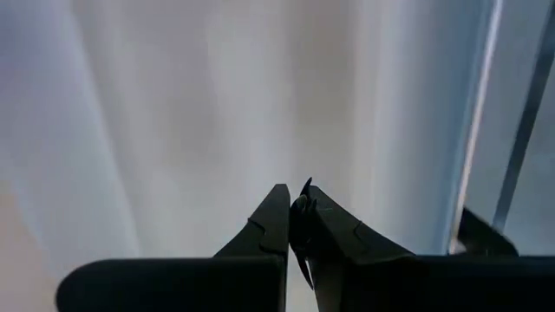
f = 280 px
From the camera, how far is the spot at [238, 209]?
Roughly 19.5 cm from the viewpoint.
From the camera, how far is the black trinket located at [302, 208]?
Roughly 9.8 cm from the viewpoint.
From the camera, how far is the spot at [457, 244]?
Roughly 21.6 cm from the viewpoint.
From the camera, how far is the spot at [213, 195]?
Roughly 18.9 cm from the viewpoint.
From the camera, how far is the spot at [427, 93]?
Roughly 18.6 cm from the viewpoint.
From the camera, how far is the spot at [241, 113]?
Roughly 17.4 cm from the viewpoint.
